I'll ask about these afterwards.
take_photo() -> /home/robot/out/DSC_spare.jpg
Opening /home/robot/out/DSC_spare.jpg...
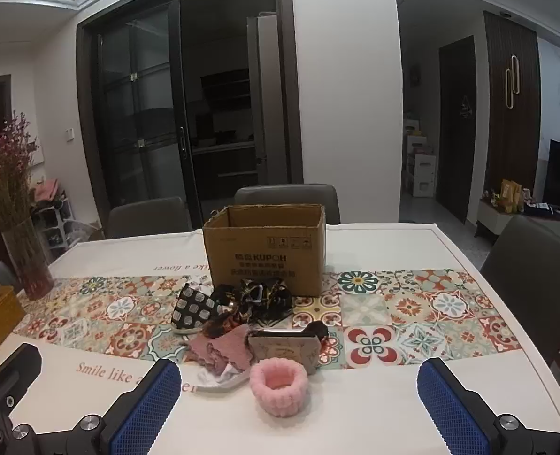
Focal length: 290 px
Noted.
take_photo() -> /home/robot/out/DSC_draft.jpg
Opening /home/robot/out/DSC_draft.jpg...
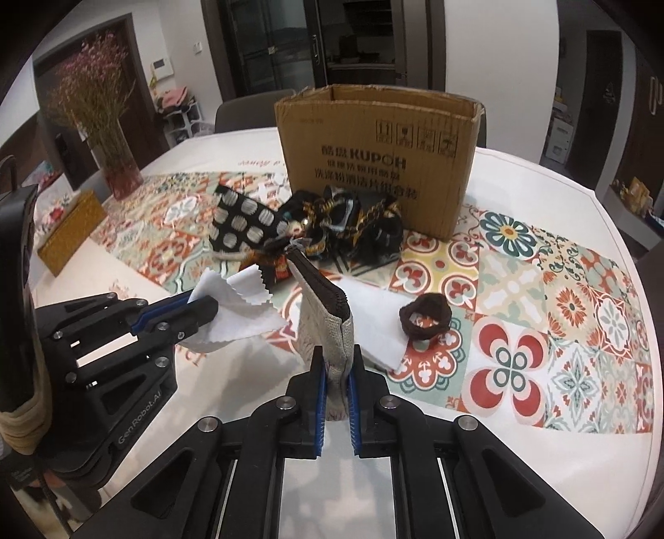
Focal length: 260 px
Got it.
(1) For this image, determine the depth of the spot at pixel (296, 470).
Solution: 0.155 meters
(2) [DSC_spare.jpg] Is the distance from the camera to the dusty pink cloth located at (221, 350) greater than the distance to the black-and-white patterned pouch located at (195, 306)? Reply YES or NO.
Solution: NO
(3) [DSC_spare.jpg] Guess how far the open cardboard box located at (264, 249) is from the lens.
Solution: 0.544 meters
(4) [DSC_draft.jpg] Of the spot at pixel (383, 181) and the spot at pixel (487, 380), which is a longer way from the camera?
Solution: The spot at pixel (383, 181)
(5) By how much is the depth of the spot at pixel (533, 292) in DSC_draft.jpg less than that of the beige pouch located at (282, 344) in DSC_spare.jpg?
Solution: 0.149 meters
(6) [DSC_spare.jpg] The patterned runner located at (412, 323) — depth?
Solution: 0.466 meters
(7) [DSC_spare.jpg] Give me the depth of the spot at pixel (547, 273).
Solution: 0.458 meters
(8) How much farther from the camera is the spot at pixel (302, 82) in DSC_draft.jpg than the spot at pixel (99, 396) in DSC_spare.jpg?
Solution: 1.042 meters
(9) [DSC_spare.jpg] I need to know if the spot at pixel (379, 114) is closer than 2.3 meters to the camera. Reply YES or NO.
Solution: YES
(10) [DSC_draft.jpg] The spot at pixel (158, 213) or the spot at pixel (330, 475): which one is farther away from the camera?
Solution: The spot at pixel (158, 213)
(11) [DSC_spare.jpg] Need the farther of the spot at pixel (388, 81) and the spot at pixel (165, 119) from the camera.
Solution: The spot at pixel (165, 119)
